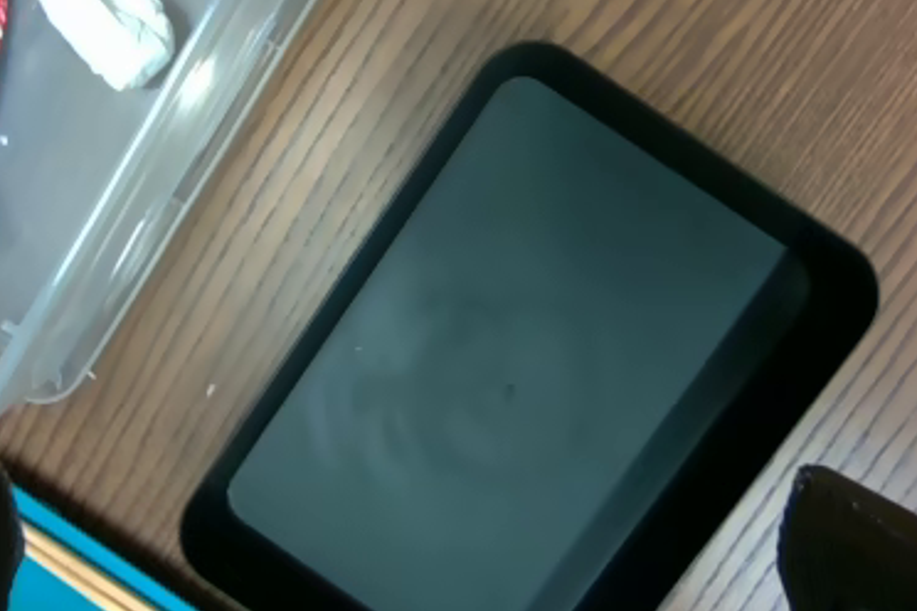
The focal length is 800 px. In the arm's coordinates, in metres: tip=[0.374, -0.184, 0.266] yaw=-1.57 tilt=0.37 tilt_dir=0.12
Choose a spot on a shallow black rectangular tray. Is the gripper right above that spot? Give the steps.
Shallow black rectangular tray: pixel (526, 365)
Spot straight below the gripper: (426, 252)
Error right in the picture ~ 0.046 m
Error up in the picture ~ -0.052 m
Picture right, in the arm's axes = (cos(yaw), sin(yaw)) = (cos(-1.57), sin(-1.57)) = (0.001, -1.000)
Picture up, in the arm's axes = (-sin(yaw), cos(yaw)) = (1.000, 0.001)
Move = error right * picture right + error up * picture up = 0.046 * (0.001, -1.000) + (-0.052) * (1.000, 0.001) = (-0.052, -0.046) m
New position = tip + move = (0.374, -0.184) + (-0.052, -0.046) = (0.322, -0.230) m
Distance to move = sqrt((-0.052)**2 + (-0.046)**2) = 0.069 m
Lined up (within 0.02 m)? 0.069 >= 0.02, so no
